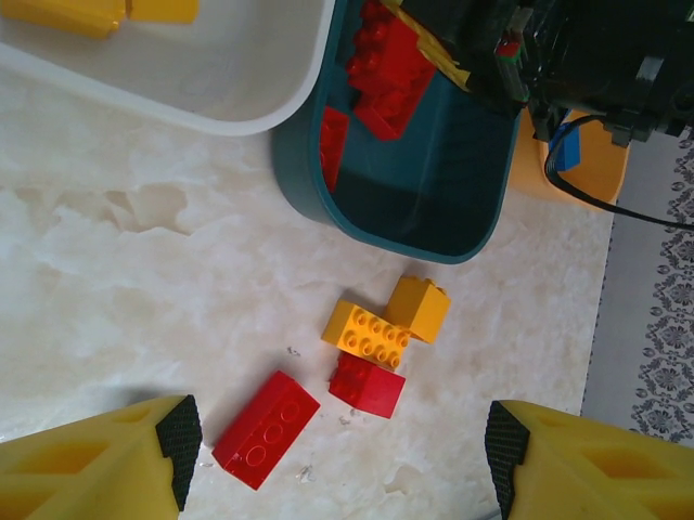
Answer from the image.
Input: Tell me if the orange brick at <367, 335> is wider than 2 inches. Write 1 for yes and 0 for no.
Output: 0
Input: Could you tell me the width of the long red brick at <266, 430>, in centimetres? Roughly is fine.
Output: 4 centimetres
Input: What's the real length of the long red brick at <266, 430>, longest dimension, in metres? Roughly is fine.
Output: 0.06 metres
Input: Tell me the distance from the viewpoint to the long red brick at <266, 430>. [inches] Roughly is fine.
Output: 10 inches
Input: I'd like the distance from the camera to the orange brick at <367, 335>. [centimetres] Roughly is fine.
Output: 30 centimetres
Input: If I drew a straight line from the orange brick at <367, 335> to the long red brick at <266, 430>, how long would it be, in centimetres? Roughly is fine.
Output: 9 centimetres
